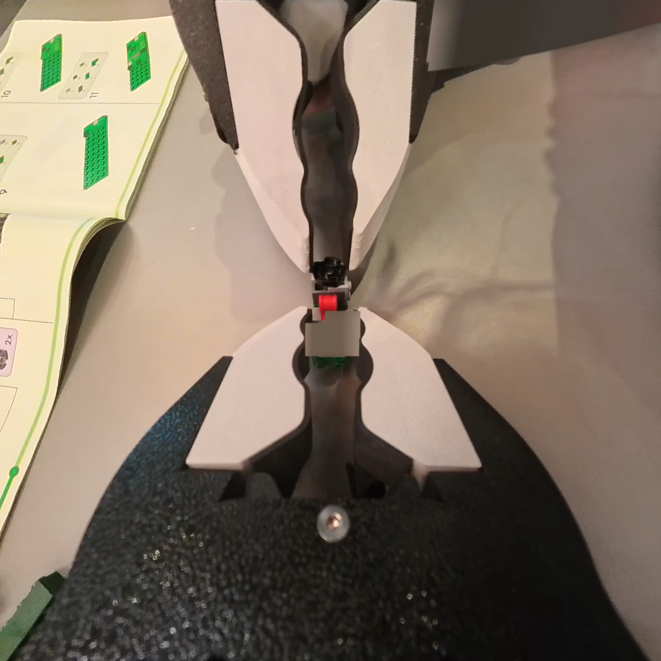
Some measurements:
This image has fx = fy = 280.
**How far is the spot at column 472, row 251 from where the picture was taken?**
15.6 cm

**Which one's further back, the open instruction booklet at column 71, row 143 or the spot at column 316, row 277?**
the open instruction booklet at column 71, row 143

**Looking at this photo, what's the depth of the spot at column 85, row 278?**
17.0 cm

**If you measured from the camera, how much farther would the spot at column 10, row 593 be than the spot at column 458, row 581?**
8.0 cm

**Does the spot at column 327, row 97 fall at a range of less than 6 cm from the camera? Answer yes or no.**
no

